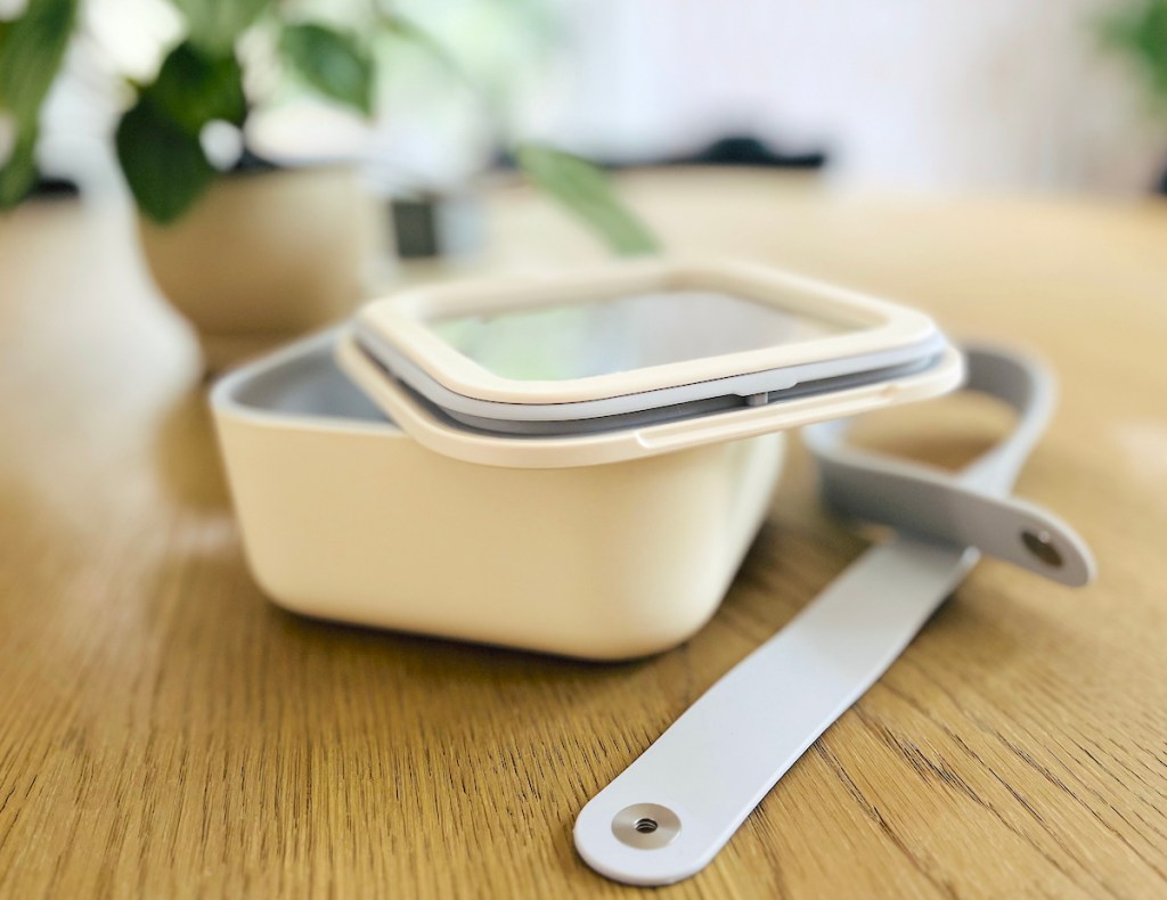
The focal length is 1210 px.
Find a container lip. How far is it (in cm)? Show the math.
Position in the image: (630, 438)
Edges: (392, 419), (962, 377)
Apparent size = sqrt((962 - 392)^2 + (419 - 377)^2) = 572 px
Real size ≈ 13.0 cm
Distance = focal length * real size / apparent size = 1210 * 13.0 / 572 = 27.5 cm
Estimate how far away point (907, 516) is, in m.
0.347
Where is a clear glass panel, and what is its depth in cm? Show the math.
Position in the image: (625, 333)
Edges: (439, 336), (853, 326)
Apparent size = sqrt((853 - 439)^2 + (336 - 326)^2) = 414 px
Real size ≈ 11.3 cm
Distance = focal length * real size / apparent size = 1210 * 11.3 / 414 = 33.0 cm
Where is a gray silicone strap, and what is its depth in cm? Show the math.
Position in the image: (823, 644)
Edges: (613, 877), (1052, 386)
Apparent size = sqrt((1052 - 613)^2 + (877 - 386)^2) = 659 px
Real size ≈ 16.1 cm
Distance = focal length * real size / apparent size = 1210 * 16.1 / 659 = 29.6 cm
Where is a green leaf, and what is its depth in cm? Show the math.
Position in the image: (587, 197)
Edges: (523, 145), (653, 252)
Apparent size = sqrt((653 - 523)^2 + (252 - 145)^2) = 168 px
Real size ≈ 6.2 cm
Distance = focal length * real size / apparent size = 1210 * 6.2 / 168 = 44.7 cm
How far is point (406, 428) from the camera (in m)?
0.286
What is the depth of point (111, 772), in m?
0.278
